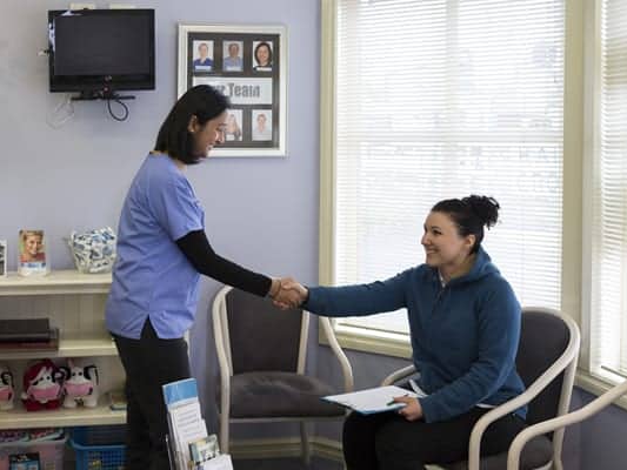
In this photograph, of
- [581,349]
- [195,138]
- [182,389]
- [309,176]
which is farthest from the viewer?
[309,176]

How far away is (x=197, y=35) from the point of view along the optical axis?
3.92 meters

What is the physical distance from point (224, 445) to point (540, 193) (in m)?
1.51

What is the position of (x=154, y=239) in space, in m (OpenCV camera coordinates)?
(-0.47, 0.01, 2.78)

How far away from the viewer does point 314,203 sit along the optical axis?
4051 mm

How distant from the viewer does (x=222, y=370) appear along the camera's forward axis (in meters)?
3.50

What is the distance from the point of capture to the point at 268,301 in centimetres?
394

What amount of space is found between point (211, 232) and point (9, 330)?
925 millimetres

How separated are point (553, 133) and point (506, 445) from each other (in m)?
1.23

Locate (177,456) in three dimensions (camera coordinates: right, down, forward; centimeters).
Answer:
(-32, 51, 217)

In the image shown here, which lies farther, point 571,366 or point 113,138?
point 113,138

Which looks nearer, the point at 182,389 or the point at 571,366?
the point at 182,389

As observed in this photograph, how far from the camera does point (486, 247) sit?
3.63 m

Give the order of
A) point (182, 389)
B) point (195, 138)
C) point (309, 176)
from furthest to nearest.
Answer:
point (309, 176) > point (195, 138) > point (182, 389)

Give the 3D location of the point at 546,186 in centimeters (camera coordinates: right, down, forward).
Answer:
(86, -18, 347)

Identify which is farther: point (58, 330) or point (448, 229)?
point (58, 330)

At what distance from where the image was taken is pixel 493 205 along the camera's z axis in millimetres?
2931

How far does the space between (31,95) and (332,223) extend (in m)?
1.36

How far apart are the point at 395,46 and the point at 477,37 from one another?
0.35 m

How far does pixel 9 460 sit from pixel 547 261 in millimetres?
2241

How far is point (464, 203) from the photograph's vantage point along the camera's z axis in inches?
115

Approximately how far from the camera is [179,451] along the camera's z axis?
216 centimetres

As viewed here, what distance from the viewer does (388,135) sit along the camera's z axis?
386cm
